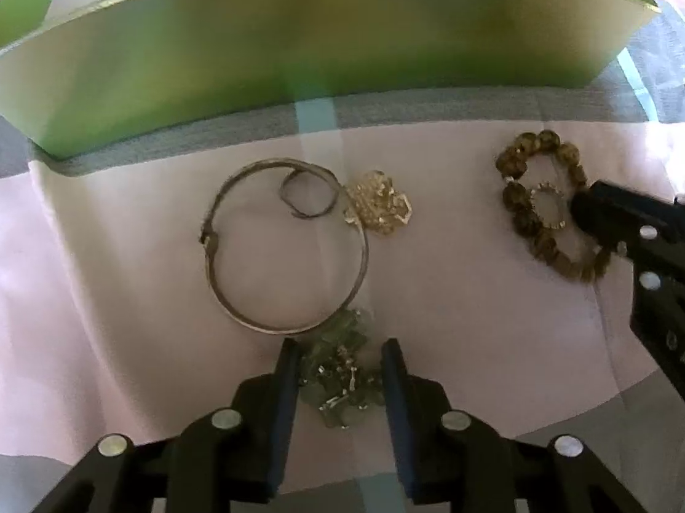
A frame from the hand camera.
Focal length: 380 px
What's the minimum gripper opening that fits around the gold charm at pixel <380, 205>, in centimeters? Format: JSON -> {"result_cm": 2.2}
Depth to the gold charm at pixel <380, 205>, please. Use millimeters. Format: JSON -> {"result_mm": 139}
